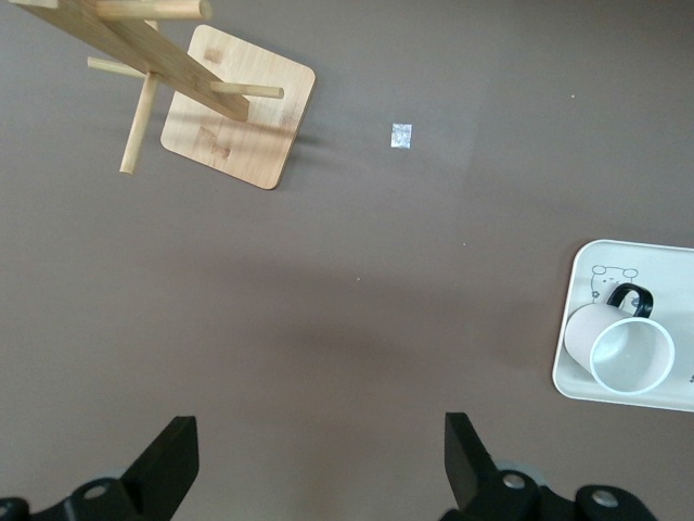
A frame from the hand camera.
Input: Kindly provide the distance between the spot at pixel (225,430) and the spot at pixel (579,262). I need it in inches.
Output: 21.5 inches
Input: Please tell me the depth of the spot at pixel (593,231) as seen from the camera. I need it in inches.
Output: 21.4 inches
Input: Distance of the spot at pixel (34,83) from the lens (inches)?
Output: 21.4 inches
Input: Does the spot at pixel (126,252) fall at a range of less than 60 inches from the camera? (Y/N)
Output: Y
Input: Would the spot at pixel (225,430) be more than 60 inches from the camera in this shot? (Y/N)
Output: N
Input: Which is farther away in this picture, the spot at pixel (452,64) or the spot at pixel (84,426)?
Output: The spot at pixel (84,426)
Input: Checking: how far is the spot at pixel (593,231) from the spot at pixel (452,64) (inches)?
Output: 11.1 inches
